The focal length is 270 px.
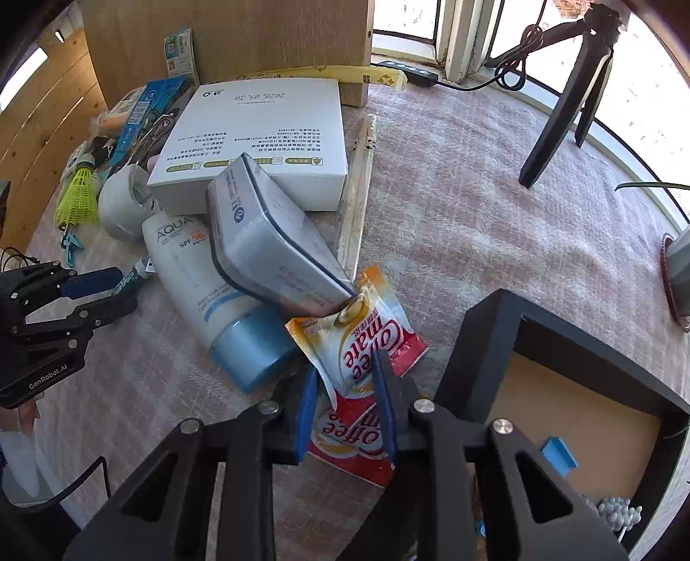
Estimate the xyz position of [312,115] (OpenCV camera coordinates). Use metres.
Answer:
(-0.022, -0.113, 0.147)

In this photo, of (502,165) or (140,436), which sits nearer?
(140,436)

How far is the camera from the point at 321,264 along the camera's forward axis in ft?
0.31

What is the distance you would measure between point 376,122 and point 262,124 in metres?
0.10

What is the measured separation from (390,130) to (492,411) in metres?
0.21

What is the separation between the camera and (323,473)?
0.398ft

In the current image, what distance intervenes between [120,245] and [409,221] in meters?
0.25

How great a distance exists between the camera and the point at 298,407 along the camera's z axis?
79mm

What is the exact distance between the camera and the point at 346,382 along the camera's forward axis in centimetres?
11.5

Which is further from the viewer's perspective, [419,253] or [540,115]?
[540,115]

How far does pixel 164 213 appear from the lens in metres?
0.15

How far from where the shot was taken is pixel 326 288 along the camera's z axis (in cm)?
10.3

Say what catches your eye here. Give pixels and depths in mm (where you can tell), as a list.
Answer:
- black sorting box (483, 345): 96 mm
- tripod (565, 91)

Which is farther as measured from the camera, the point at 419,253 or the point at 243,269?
the point at 419,253

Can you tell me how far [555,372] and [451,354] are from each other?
0.258 feet

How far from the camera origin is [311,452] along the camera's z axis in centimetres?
12.3

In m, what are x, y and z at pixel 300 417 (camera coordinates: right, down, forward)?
(-0.014, 0.041, 0.075)

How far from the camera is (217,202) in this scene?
0.292 ft
